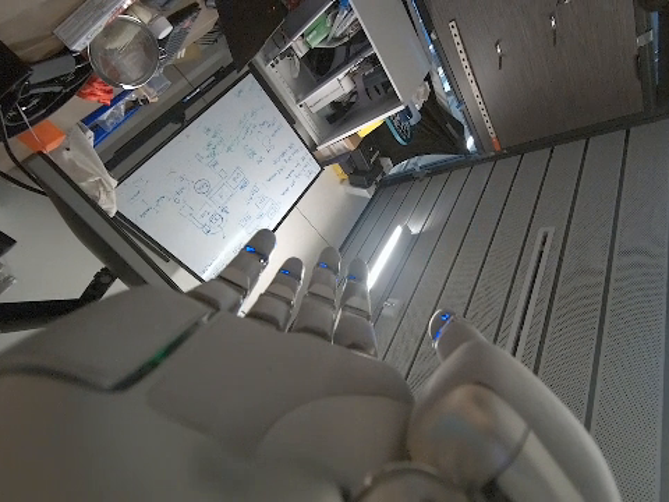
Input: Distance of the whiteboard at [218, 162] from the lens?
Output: About 1.95 m
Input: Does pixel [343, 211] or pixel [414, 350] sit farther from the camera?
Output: Pixel [343, 211]
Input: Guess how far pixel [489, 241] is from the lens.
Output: About 1.73 m
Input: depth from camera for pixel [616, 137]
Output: About 1.62 m
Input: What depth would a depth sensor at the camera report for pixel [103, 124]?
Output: About 1.32 m
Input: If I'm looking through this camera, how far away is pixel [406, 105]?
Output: About 1.83 m
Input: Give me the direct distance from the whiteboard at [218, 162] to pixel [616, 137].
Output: About 2.34 m
